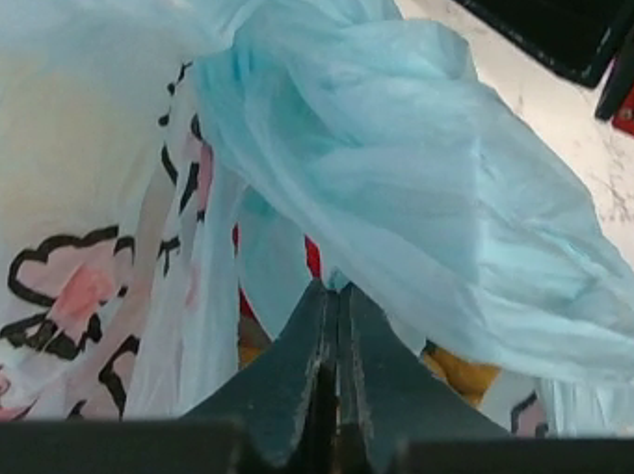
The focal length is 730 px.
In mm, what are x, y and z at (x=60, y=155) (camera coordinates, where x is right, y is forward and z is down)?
(-52, 149, -17)

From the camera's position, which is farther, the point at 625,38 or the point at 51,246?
the point at 51,246

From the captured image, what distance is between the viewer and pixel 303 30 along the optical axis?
130mm

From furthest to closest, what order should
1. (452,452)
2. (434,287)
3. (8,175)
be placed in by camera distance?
(8,175), (434,287), (452,452)

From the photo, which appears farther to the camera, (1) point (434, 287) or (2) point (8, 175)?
(2) point (8, 175)

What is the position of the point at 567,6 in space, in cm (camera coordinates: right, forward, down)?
(5.2, 14.6, -4.8)

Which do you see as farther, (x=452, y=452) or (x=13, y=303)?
(x=13, y=303)

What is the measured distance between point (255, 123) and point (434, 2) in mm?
309

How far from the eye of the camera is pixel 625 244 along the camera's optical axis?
0.435 meters

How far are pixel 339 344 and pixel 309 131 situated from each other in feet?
0.151

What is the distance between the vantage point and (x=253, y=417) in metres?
0.082

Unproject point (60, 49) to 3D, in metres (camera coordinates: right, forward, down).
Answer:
(-0.047, 0.134, -0.035)

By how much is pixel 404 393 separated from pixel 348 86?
0.061 meters

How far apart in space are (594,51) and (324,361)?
0.290 feet

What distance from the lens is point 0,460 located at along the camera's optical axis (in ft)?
0.111

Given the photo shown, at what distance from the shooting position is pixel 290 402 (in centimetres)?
8.6

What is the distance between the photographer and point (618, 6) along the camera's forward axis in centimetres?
13.5

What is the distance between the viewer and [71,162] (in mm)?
151

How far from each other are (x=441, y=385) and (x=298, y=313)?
3.7 centimetres

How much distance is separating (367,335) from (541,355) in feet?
0.126

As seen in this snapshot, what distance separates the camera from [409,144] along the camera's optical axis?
0.423ft

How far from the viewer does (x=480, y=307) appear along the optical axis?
12.5cm

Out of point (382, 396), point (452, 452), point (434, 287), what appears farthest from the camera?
point (434, 287)
